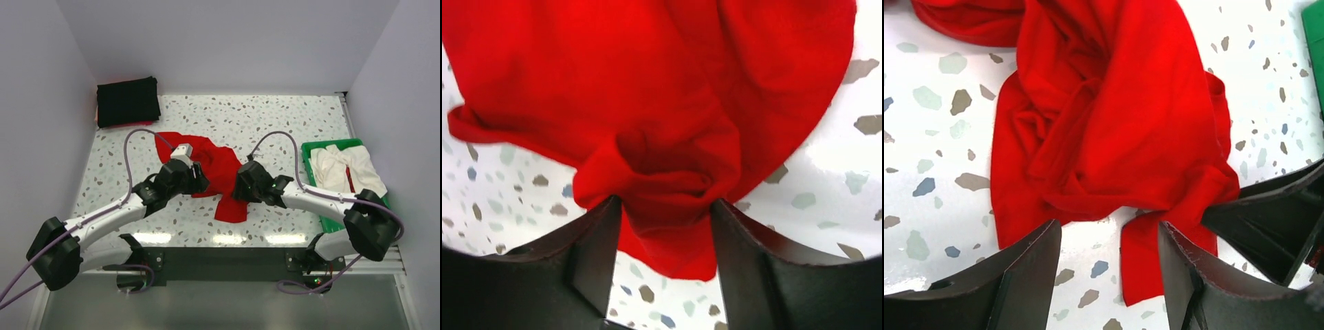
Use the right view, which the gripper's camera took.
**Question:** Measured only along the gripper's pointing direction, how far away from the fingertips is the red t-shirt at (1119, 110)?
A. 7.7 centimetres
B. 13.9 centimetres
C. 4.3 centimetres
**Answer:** A.

